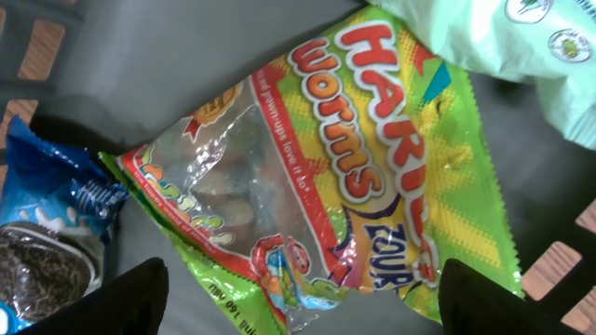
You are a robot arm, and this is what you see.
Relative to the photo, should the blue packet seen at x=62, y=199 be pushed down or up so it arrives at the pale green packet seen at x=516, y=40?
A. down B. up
B.
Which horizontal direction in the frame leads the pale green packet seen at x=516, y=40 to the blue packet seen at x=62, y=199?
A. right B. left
B.
